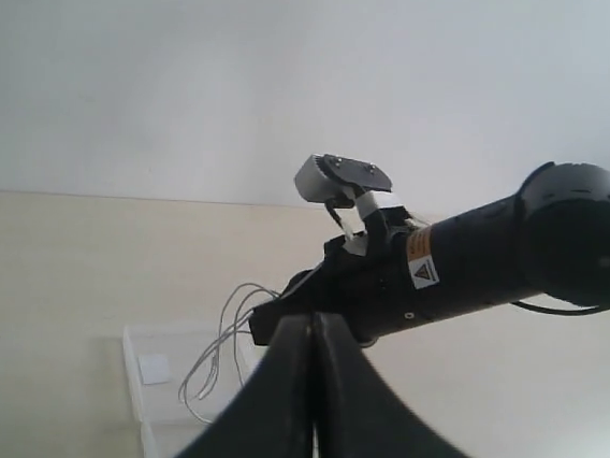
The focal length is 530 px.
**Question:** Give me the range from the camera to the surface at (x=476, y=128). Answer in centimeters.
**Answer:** 85.8 centimeters or so.

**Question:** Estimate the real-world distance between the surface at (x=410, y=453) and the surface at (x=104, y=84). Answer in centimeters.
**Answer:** roughly 59.7 centimeters

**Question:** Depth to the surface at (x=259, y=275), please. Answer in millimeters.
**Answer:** About 628 millimeters from the camera.

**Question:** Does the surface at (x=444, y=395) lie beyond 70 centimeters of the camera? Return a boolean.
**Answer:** false

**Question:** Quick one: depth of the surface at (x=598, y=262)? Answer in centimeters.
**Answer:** Depth: 26.1 centimeters.

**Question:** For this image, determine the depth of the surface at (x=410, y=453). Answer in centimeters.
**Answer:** The surface at (x=410, y=453) sits about 6.7 centimeters away.

